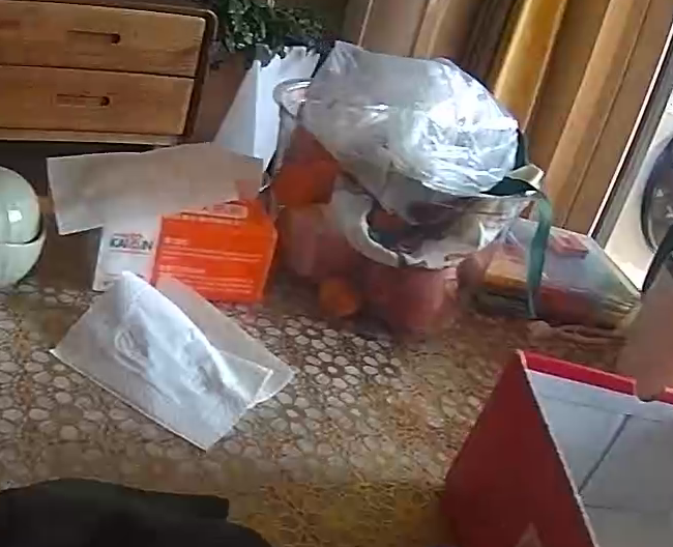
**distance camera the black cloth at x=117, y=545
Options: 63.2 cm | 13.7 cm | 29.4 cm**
29.4 cm

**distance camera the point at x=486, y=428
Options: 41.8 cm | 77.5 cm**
41.8 cm

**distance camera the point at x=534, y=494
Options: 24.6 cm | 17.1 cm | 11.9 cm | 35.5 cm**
35.5 cm

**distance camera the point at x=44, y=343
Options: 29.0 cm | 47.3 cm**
47.3 cm

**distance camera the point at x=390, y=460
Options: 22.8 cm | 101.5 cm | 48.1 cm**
48.1 cm

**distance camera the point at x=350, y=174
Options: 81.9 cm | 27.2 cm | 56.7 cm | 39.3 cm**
56.7 cm

